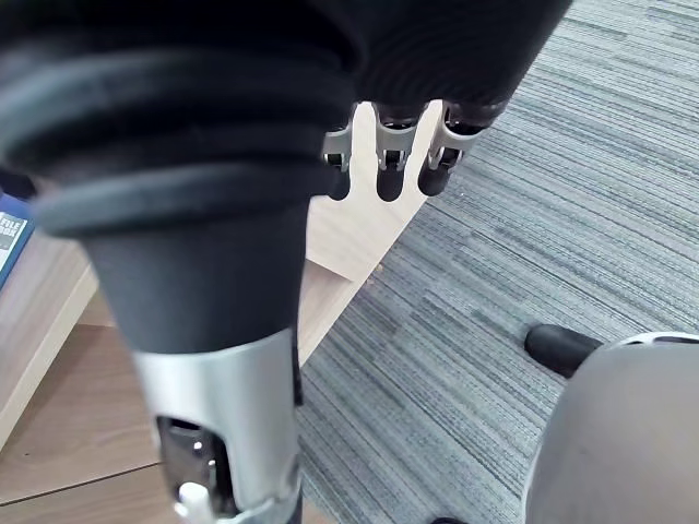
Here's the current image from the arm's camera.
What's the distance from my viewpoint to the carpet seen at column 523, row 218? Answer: 22.2 inches
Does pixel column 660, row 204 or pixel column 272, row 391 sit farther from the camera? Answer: pixel column 660, row 204
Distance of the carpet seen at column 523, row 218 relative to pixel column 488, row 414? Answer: 13.0 inches
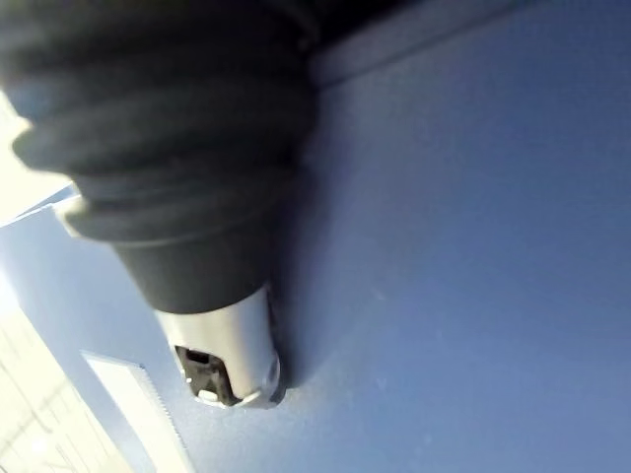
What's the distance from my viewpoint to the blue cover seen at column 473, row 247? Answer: 2.8 inches
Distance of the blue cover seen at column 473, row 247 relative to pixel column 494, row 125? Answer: 1.1 inches
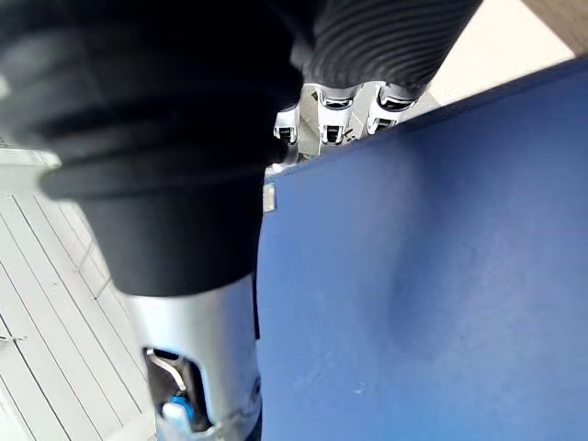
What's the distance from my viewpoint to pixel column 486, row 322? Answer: 3.8 inches
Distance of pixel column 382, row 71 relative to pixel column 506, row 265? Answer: 3.3 inches
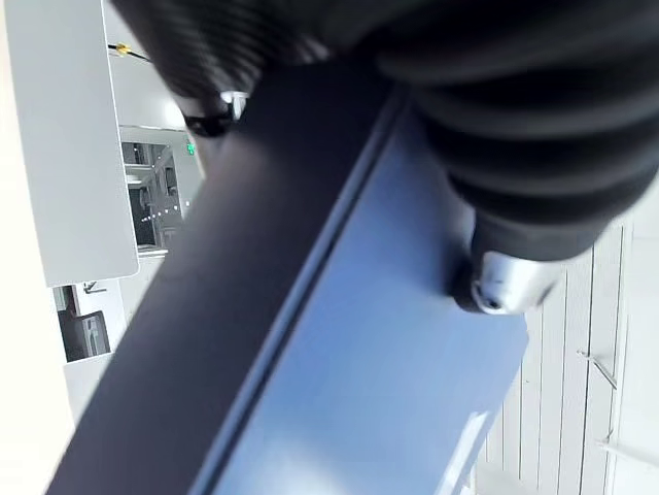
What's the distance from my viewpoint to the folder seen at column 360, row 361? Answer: 3.0 inches
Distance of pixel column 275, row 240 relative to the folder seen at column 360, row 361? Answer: 1.4 inches
